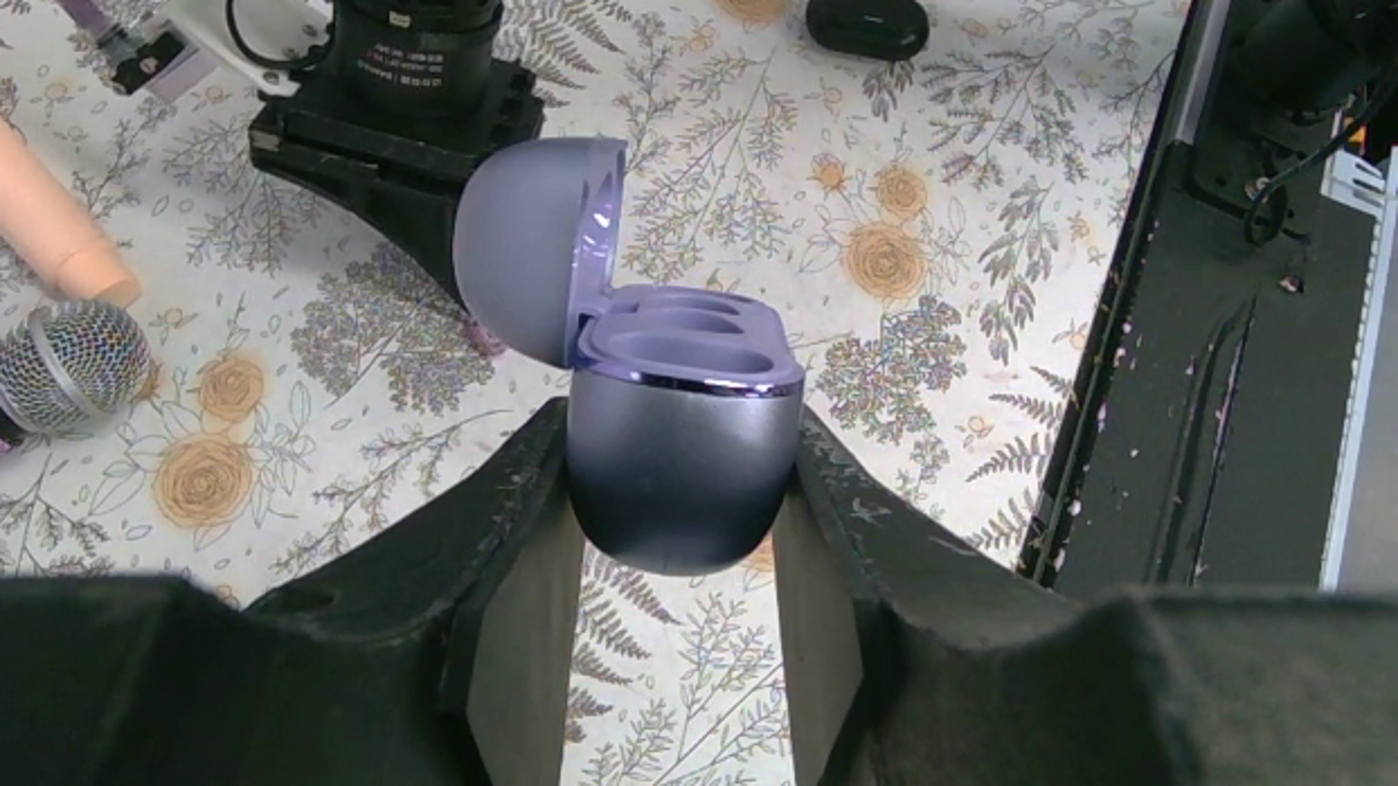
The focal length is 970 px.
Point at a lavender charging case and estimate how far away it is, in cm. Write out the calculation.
Location: (689, 374)
Edges: (536, 142), (747, 553)
Size in pixels = sqrt((747 - 536)^2 + (553 - 142)^2) = 462 px
True size ≈ 5.3 cm
Distance from the camera = focal length * true size / size in pixels = 970 * 5.3 / 462 = 11.1 cm
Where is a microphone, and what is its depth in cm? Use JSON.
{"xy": [66, 368], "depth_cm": 36.9}
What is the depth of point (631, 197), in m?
0.479
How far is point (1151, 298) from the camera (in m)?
0.494
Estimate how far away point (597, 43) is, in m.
0.511
